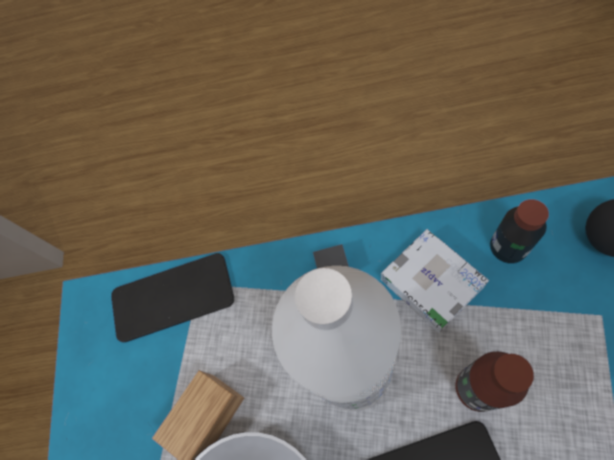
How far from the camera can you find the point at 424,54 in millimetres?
1694

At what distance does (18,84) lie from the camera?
1.928 meters

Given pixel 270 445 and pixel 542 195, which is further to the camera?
pixel 542 195

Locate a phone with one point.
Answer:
(171, 297)

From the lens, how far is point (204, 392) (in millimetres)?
487

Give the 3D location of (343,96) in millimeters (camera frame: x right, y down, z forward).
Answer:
(134, -486, 1667)

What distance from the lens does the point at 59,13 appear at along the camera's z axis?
2078 mm

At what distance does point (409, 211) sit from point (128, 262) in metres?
0.931

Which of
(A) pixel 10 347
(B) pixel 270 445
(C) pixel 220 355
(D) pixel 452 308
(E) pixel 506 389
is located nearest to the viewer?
(E) pixel 506 389

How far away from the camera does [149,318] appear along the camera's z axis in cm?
57.3

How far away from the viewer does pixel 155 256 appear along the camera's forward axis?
4.952ft

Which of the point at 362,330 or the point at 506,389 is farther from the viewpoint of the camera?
the point at 506,389

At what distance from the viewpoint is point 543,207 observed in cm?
47.0

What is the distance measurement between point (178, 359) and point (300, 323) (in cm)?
34.2

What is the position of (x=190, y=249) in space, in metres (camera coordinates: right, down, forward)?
(-0.382, 0.064, 1.502)

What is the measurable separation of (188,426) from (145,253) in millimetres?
1130

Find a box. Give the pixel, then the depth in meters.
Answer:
(433, 280), 0.524 meters

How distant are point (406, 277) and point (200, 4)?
6.104 ft

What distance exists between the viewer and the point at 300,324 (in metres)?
0.267
